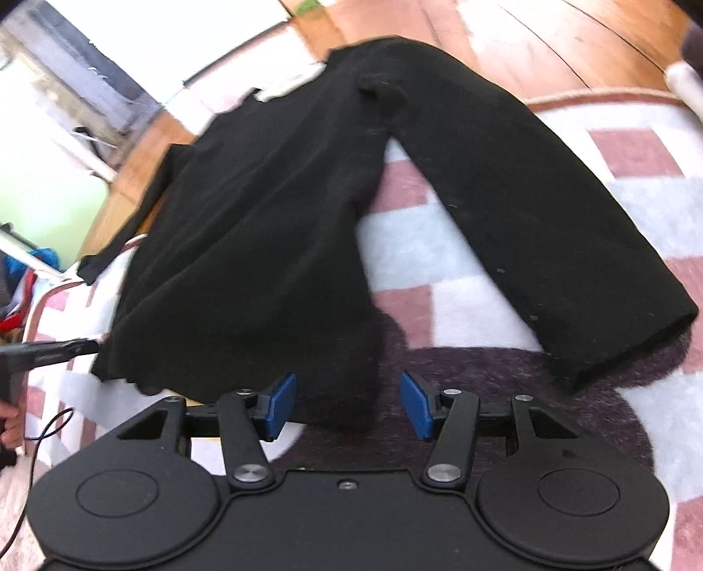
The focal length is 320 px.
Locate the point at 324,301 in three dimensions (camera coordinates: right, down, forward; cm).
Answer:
(-1.4, -0.3, 20.6)

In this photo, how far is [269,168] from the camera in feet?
1.025

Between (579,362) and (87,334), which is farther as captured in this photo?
(87,334)

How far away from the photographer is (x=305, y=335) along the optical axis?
203mm

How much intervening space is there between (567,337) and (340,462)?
0.456 feet

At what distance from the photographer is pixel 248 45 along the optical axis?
0.952 meters

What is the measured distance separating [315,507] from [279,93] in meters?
0.552

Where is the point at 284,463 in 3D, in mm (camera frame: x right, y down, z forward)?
(-40, 99, 187)

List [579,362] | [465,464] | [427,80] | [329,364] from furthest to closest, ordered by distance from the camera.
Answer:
[427,80]
[329,364]
[579,362]
[465,464]

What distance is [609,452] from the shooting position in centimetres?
5.1

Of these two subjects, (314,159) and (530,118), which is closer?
(530,118)

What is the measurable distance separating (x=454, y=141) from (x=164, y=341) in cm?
28.9

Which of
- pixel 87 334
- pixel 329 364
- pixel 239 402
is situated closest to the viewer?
pixel 239 402

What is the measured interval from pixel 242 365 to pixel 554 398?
19.2cm

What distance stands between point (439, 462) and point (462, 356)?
111 millimetres

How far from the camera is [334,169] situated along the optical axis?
0.878 ft

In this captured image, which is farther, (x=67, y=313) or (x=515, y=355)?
(x=67, y=313)

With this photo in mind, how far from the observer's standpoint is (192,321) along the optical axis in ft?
0.782

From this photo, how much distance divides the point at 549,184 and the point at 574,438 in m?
0.175

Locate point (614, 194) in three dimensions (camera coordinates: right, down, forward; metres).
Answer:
(0.172, -0.072, 0.148)

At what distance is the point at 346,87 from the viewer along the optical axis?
33.3 cm

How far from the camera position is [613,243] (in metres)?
0.139

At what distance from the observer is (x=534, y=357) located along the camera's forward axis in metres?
0.144
